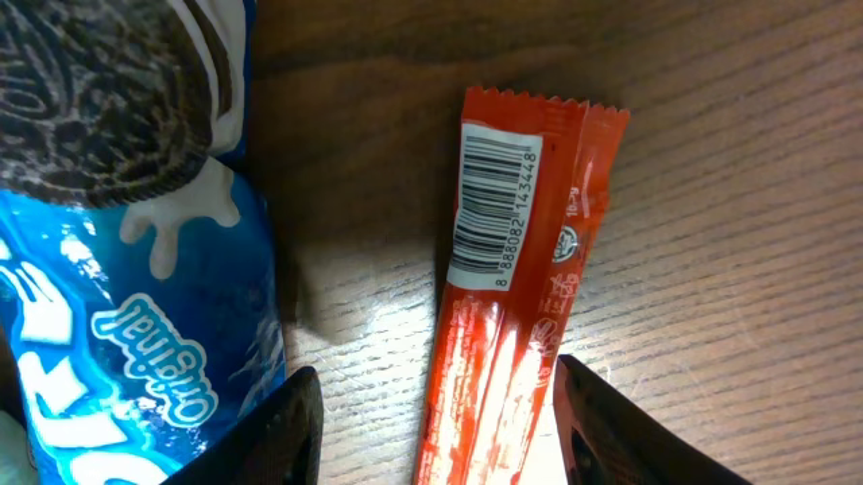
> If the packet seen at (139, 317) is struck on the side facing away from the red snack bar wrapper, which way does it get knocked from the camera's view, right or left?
right
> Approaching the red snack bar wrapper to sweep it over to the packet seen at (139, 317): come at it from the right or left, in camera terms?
right
